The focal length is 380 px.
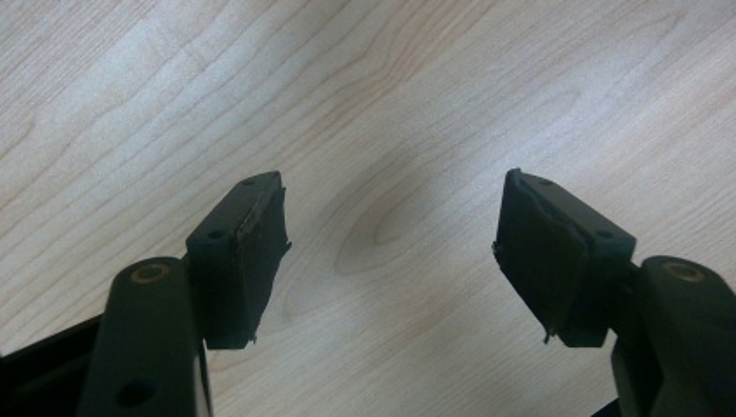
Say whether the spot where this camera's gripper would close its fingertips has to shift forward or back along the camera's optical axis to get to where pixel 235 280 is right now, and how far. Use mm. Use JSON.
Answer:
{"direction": "back", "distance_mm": 36}

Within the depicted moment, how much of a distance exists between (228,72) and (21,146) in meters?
0.09

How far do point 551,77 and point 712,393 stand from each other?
13.6 centimetres

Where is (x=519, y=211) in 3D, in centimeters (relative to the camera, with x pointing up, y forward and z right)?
(-0.1, 9.7, 4.0)

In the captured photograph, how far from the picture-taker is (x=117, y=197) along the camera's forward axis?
160mm

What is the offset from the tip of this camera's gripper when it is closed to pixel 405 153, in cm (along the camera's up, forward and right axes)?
(2.9, 4.6, 0.6)

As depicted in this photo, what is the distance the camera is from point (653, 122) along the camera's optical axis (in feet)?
0.51

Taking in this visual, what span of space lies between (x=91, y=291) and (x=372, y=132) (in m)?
0.14

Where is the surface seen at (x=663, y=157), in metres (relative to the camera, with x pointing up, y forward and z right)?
(0.022, 0.159, 0.127)

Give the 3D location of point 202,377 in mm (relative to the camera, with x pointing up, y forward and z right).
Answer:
(-26, 57, -25)

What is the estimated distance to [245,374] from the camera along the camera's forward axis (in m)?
0.17

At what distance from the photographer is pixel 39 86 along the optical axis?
0.15 meters

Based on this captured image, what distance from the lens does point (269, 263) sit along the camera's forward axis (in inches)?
3.79

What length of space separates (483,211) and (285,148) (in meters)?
0.09

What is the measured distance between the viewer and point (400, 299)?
16.7 centimetres

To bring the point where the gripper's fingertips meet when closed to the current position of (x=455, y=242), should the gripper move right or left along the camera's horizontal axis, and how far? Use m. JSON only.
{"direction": "right", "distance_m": 0.028}

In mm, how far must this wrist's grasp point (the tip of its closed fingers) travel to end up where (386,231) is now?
51

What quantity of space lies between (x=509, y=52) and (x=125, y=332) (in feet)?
0.52

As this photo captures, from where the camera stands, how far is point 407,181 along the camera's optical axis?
160mm

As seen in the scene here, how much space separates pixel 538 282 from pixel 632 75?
11.9cm

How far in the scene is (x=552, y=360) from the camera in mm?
171

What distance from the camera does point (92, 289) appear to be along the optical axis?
0.17m
